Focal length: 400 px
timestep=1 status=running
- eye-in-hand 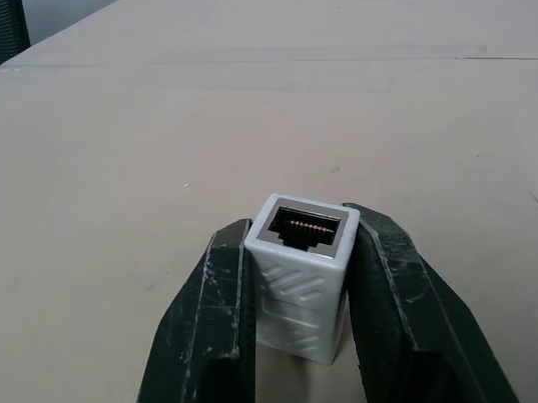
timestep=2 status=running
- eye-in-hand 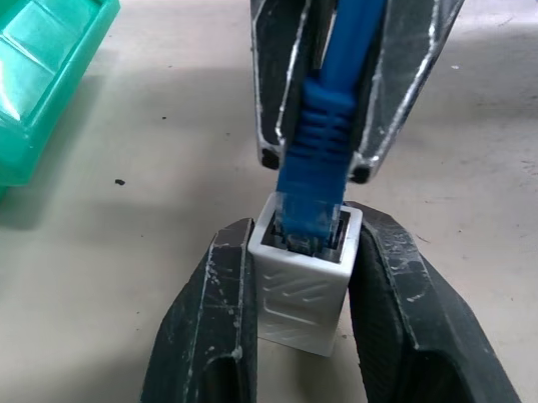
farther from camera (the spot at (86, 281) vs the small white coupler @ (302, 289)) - The spot at (86, 281)
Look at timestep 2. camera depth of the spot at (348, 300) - 10.1 centimeters
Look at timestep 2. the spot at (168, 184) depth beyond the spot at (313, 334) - 4.2 centimeters
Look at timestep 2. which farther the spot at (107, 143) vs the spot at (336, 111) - The spot at (107, 143)
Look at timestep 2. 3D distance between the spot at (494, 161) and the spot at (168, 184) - 11.1 centimeters
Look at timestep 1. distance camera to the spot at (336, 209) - 8.8 centimeters
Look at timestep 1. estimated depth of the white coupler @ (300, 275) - 7.9 centimeters
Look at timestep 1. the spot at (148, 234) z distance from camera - 12.5 centimeters
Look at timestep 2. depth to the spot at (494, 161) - 13.6 centimeters
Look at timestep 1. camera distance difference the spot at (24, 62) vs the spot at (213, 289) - 22.0 centimeters
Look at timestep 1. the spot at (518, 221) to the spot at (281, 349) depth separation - 2.1 centimeters
